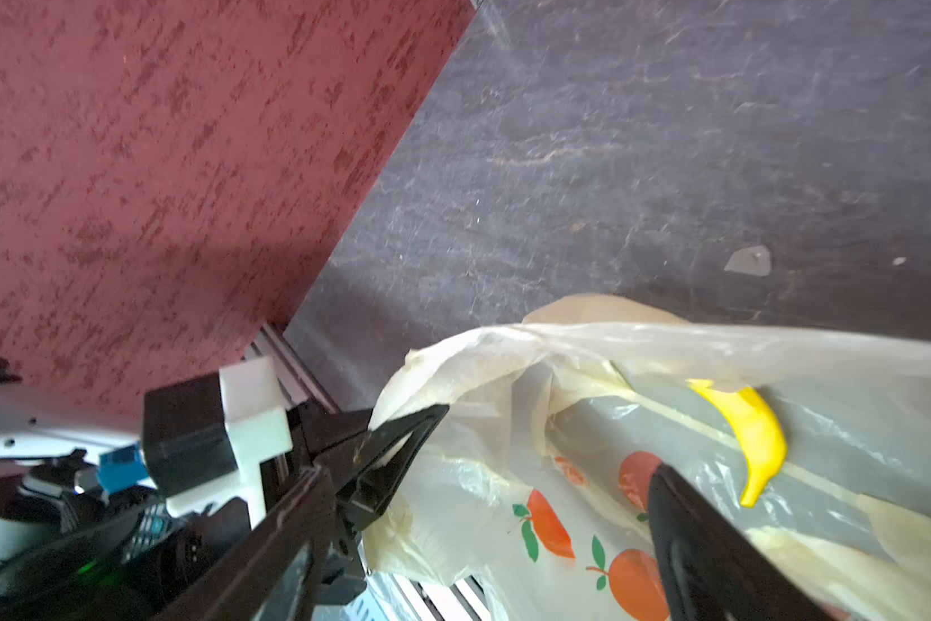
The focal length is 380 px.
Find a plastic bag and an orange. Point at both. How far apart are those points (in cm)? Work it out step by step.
Plastic bag: at (902, 481), depth ≈ 26.4 cm
Orange: at (549, 530), depth ≈ 27.2 cm
Difference in the image plane ≈ 24.9 cm
Depth difference = 27.2 − 26.4 = 0.8 cm
Distance = √(difference in the image plane² + depth difference²) = √(24.9² + 0.8²) = 24.9 cm
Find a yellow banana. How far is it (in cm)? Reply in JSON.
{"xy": [744, 408], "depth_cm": 29.5}
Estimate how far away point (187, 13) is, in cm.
47.5
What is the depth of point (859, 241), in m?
0.320
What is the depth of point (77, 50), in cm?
42.2
